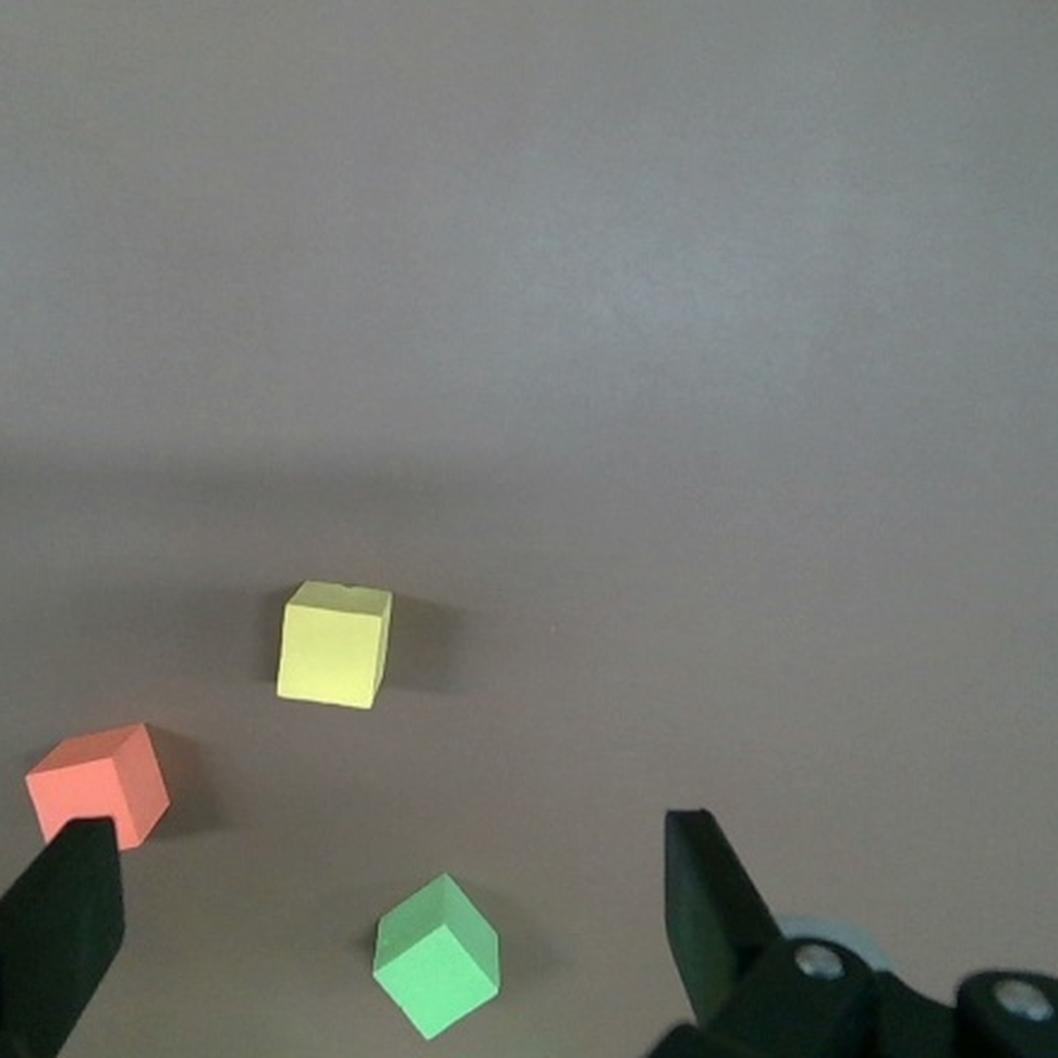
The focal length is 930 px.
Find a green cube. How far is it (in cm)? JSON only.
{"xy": [434, 956], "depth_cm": 59.4}
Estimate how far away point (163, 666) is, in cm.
63.1
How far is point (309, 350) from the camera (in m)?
0.597
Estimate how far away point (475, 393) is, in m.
0.596
